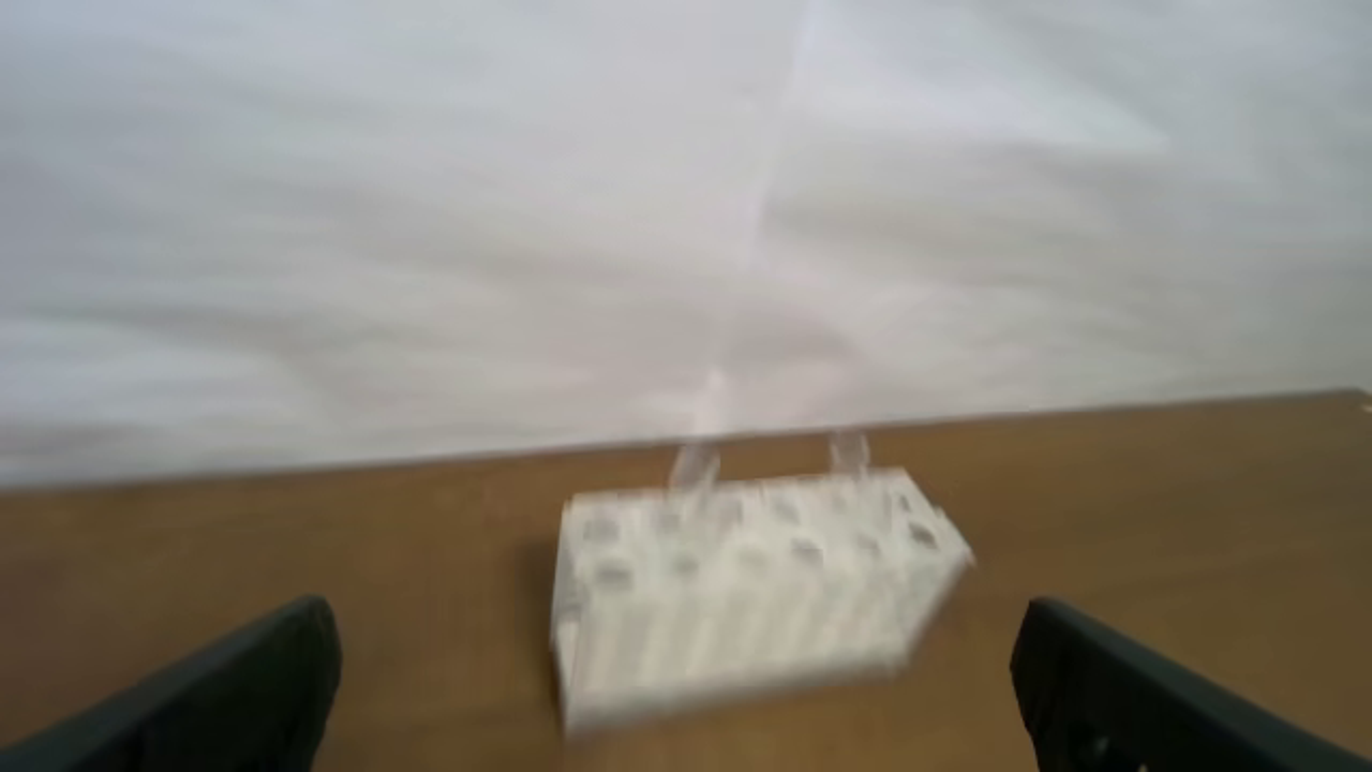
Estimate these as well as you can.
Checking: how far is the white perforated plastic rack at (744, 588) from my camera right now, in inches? 12.0 in.
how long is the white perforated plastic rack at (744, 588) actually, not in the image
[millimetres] 192 mm.
